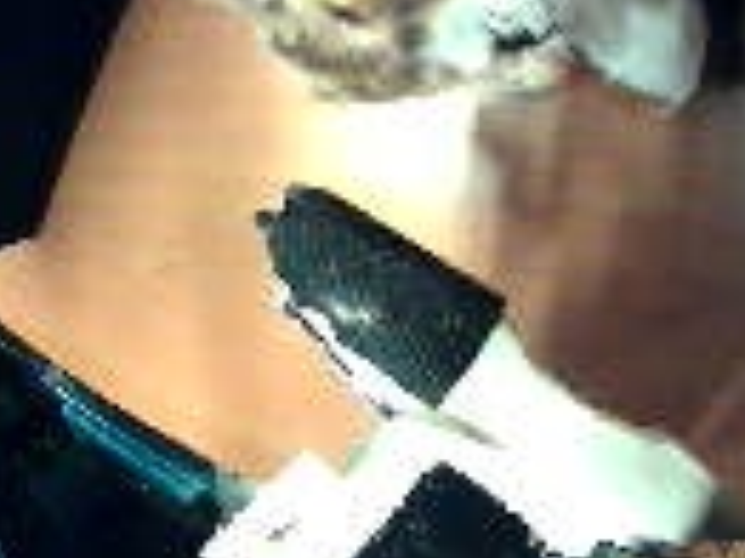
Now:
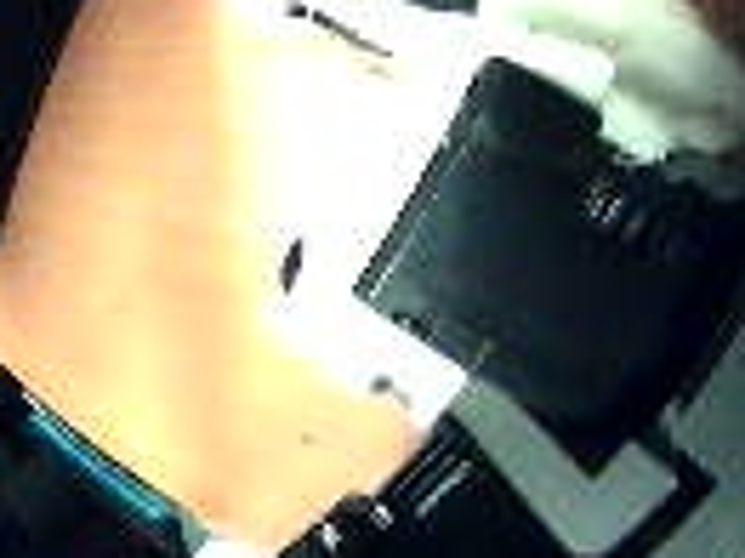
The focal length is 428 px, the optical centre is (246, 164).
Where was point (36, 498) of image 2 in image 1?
[69, 497]
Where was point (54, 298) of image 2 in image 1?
[98, 282]
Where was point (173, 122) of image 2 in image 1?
[215, 107]
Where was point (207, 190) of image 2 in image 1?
[247, 163]
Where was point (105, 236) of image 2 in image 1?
[151, 215]
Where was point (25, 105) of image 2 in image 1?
[75, 102]
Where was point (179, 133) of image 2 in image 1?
[221, 116]
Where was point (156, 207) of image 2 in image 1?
[201, 183]
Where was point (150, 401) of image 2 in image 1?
[194, 369]
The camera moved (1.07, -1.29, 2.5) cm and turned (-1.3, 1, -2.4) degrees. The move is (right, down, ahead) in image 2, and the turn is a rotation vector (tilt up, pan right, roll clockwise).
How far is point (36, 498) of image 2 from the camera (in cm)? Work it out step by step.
Same point in image 1: (69, 497)
Lens distortion: too large to triangulate
Estimated depth ≈ 43.5 cm
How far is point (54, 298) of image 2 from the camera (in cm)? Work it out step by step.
Same point in image 1: (98, 282)
Lens distortion: too large to triangulate
Estimated depth ≈ 21.9 cm
